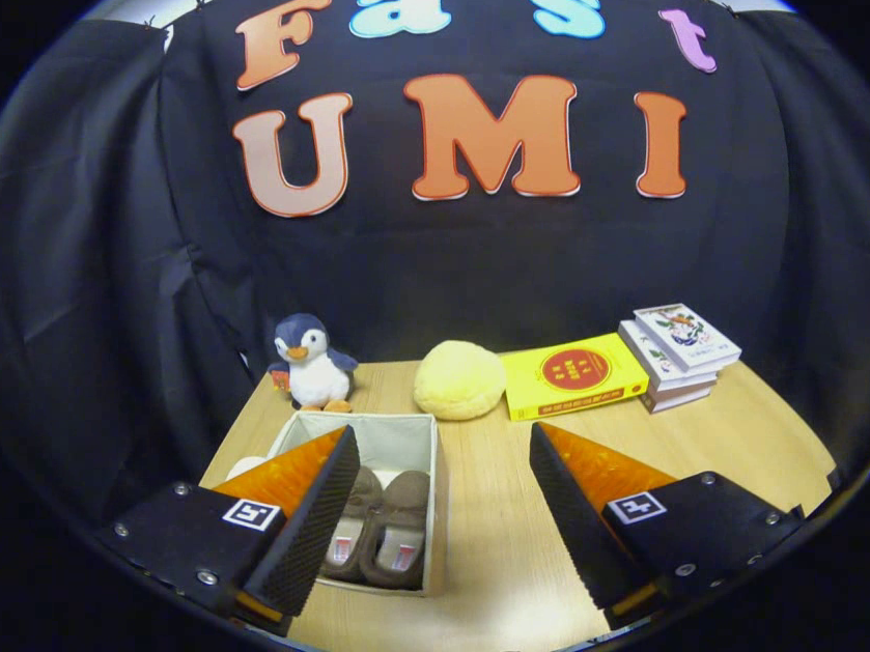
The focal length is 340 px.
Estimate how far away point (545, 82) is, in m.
0.557
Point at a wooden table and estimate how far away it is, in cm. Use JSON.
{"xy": [704, 446], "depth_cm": 38.0}
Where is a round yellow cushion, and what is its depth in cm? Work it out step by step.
Location: (459, 380)
Edge pixels: (414, 377), (506, 384)
Span in pixels = sqrt((506 - 414)**2 + (384 - 377)**2) = 92 px
True span ~ 15.5 cm
Depth = focal length * true span / span in pixels = 340 * 15.5 / 92 = 57.3 cm
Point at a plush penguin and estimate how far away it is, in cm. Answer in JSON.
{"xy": [311, 363], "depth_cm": 56.3}
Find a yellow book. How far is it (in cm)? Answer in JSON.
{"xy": [573, 375], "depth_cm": 57.1}
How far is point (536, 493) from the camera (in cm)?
38.8
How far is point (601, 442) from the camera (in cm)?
46.3
